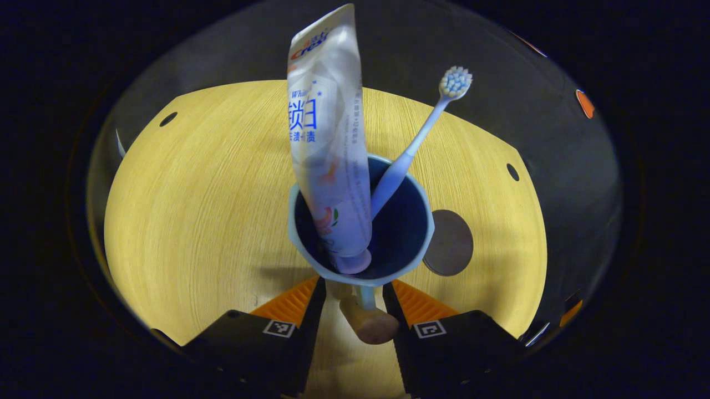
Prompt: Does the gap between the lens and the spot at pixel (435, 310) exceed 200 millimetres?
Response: no

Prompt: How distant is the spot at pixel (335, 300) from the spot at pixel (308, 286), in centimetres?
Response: approx. 5.4 centimetres

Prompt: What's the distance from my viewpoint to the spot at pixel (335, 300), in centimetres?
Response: approx. 15.1 centimetres

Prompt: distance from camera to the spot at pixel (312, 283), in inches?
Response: approx. 4.8 inches

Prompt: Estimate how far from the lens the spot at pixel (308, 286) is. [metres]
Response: approx. 0.116 metres

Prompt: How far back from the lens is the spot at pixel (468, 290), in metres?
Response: approx. 0.185 metres

